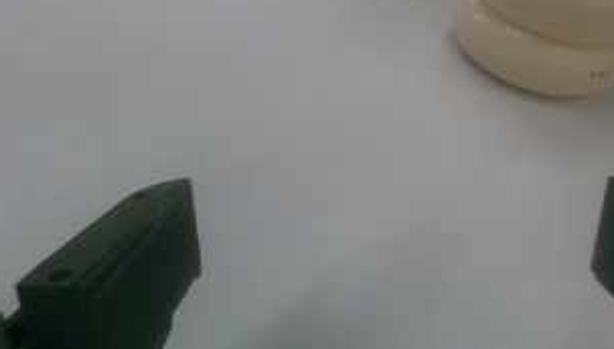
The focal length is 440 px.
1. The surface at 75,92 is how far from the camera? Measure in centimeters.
20.4 cm.
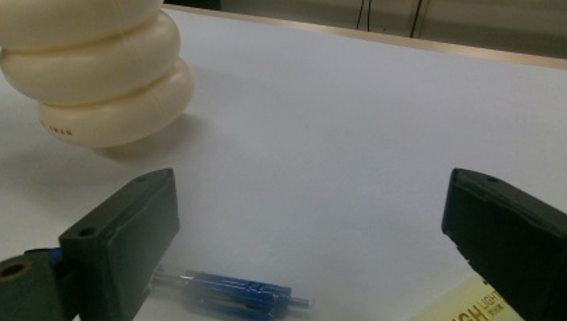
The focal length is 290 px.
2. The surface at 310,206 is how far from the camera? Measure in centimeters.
17.8 cm.
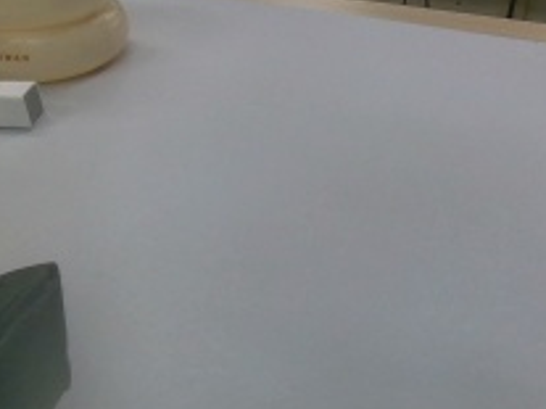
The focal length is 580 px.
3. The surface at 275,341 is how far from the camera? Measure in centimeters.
18.1 cm.
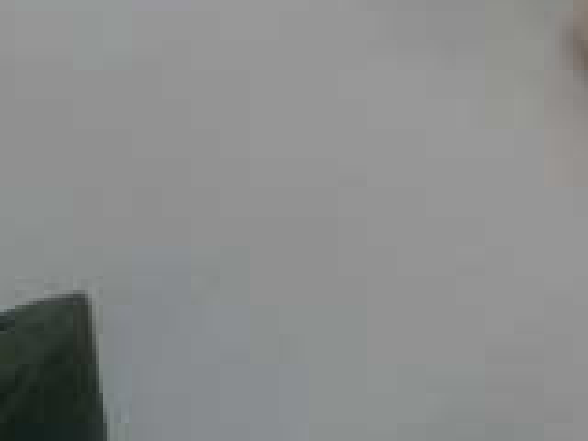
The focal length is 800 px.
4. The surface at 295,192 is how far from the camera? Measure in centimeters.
19.8 cm.
